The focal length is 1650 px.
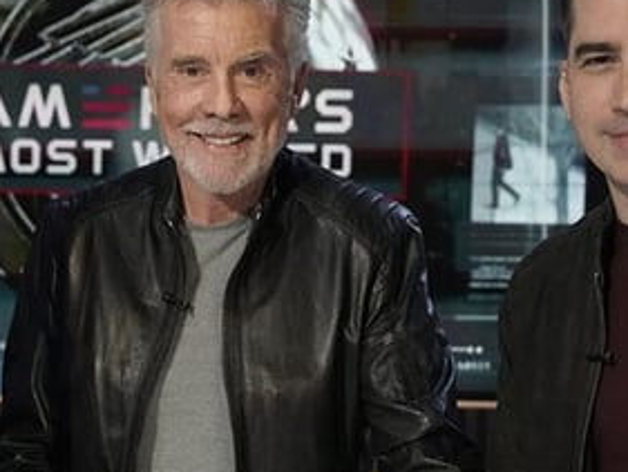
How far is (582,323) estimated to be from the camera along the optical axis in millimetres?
1940

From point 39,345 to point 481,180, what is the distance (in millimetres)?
3694

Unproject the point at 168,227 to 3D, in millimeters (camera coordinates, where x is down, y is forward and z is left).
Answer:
(-12, 2167, 191)

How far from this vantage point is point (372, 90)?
5.63 metres

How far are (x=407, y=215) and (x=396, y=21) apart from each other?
3.49 metres

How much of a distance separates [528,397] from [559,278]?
5.7 inches

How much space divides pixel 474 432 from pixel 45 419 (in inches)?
156

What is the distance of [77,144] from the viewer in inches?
217

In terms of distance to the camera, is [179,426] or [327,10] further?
[327,10]

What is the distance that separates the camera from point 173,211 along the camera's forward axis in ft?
7.13

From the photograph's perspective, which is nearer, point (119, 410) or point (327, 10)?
point (119, 410)

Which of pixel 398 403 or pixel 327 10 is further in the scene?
pixel 327 10

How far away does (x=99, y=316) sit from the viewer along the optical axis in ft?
7.02

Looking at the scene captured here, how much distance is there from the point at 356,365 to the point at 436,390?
109 mm

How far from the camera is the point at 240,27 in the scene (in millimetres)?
2055

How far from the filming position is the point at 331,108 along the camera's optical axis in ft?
18.4

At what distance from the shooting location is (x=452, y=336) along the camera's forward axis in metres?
5.75

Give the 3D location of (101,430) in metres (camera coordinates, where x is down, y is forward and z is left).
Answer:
(0.25, 2.11, 0.27)

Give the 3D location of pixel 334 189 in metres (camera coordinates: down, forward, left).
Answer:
(-0.06, 2.21, -0.03)

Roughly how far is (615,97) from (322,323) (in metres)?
0.50

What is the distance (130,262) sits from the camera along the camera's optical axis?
7.11 feet
